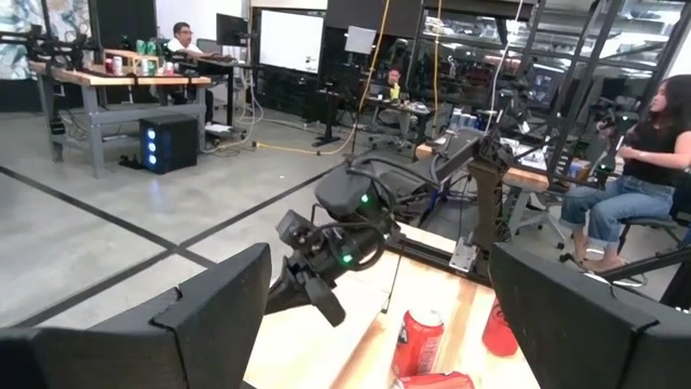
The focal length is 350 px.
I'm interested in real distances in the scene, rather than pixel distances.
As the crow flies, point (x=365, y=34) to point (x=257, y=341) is 346.4cm.
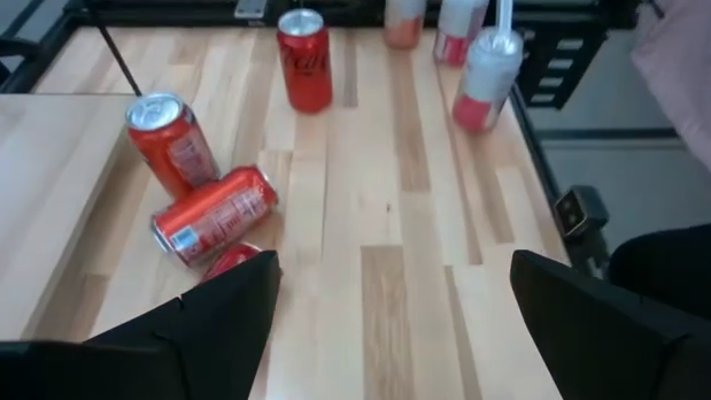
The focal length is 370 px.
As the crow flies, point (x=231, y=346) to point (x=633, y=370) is 7.6cm.
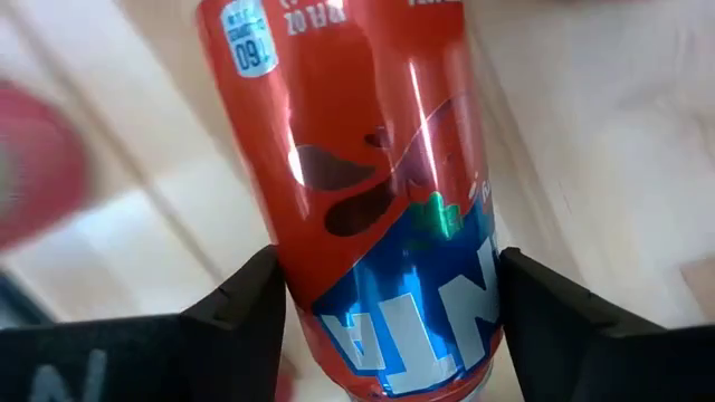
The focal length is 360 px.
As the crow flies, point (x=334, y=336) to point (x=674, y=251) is 14.3cm.
